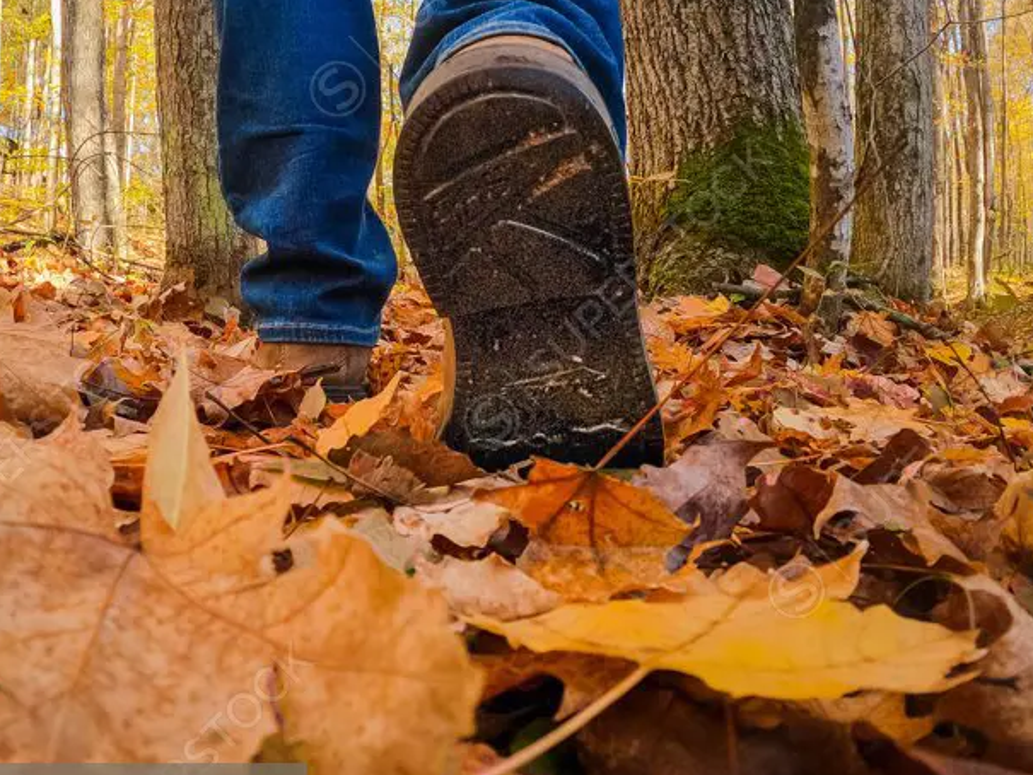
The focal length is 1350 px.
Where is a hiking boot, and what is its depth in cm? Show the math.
Pixel: (528, 255)
Edge pixels: (482, 43), (569, 461)
Apparent size = √((569 - 482)² + (461 - 43)²) = 427 px
Physical size ≈ 30.8 cm
Depth = focal length × physical size / apparent size = 1350 × 30.8 / 427 = 97.4 cm
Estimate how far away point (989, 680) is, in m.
0.567
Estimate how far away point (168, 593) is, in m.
0.534
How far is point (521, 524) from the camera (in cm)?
78.5
